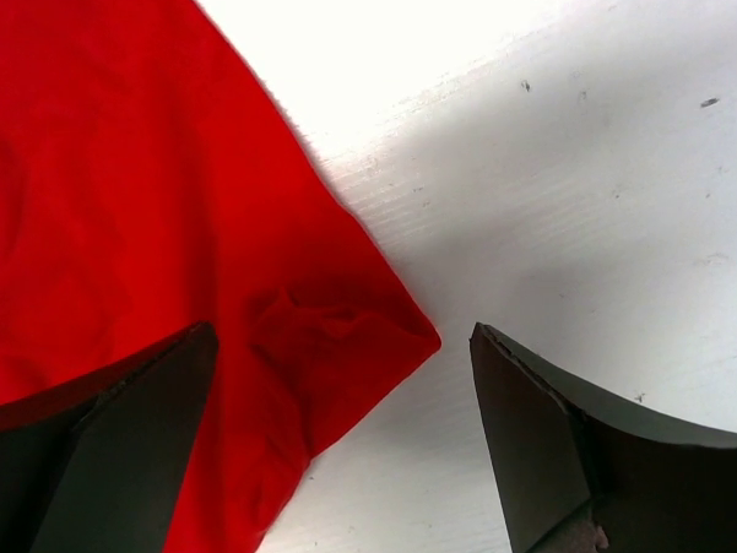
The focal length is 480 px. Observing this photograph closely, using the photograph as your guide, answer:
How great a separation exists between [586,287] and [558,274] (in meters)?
0.011

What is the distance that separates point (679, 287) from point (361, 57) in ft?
0.407

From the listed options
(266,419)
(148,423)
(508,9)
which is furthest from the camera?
(266,419)

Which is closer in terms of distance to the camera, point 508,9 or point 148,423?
point 148,423

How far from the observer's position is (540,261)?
156 mm

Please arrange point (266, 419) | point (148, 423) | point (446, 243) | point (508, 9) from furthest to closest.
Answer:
point (266, 419) → point (446, 243) → point (508, 9) → point (148, 423)

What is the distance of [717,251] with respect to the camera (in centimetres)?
15.0

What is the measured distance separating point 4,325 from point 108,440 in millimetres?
125

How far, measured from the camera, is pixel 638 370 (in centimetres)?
16.6

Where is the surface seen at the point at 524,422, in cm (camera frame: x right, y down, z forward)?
(3.4, 3.2, 10.5)

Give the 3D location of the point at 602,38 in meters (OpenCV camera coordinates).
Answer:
(0.065, -0.066, 0.134)

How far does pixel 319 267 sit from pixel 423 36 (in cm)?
7.7

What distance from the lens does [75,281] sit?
16.8 centimetres

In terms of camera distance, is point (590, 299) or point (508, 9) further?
point (590, 299)

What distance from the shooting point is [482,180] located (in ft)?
0.490

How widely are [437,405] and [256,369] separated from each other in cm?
6.7

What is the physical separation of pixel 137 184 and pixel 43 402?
3.59 inches

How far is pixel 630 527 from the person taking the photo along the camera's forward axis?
0.065 m

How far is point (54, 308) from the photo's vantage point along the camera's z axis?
171mm

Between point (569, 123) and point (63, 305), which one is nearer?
point (569, 123)

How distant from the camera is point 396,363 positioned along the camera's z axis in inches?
6.59

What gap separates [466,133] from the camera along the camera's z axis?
145 millimetres

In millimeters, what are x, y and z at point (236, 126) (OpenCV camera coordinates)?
(-41, -46, 148)
